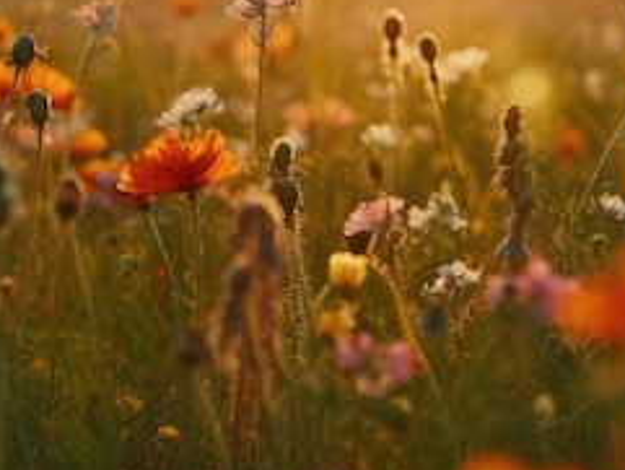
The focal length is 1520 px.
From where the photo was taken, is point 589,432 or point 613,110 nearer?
point 589,432

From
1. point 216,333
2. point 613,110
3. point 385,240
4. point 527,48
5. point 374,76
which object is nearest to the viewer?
point 216,333

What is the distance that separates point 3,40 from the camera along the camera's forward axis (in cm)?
324

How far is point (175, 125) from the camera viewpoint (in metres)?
2.02

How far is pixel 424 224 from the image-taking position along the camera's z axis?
2.18 meters

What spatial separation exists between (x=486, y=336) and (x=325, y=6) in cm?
209

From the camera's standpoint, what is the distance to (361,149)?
9.13ft

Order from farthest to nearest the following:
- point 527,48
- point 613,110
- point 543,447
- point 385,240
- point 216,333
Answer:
point 527,48, point 613,110, point 385,240, point 543,447, point 216,333

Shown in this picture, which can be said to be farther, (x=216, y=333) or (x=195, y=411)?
(x=195, y=411)

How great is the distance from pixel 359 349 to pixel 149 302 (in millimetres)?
755

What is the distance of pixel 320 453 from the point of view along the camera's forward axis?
162 cm

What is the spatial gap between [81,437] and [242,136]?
7.00 feet

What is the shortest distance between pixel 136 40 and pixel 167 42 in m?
1.18

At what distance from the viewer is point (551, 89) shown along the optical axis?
15.0 ft

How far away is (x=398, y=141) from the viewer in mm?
2698

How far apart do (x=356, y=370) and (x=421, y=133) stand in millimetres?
2043

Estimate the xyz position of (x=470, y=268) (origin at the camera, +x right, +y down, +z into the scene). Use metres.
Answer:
(0.21, 0.05, 2.04)

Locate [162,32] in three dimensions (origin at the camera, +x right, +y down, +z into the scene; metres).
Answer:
(-0.58, -0.78, 5.88)

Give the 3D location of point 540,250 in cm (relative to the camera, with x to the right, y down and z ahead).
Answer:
(31, 2, 207)

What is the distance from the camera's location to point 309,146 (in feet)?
10.4

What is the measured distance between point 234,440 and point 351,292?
0.25 metres

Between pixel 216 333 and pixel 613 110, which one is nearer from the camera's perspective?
pixel 216 333

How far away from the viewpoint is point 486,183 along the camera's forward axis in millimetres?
3433
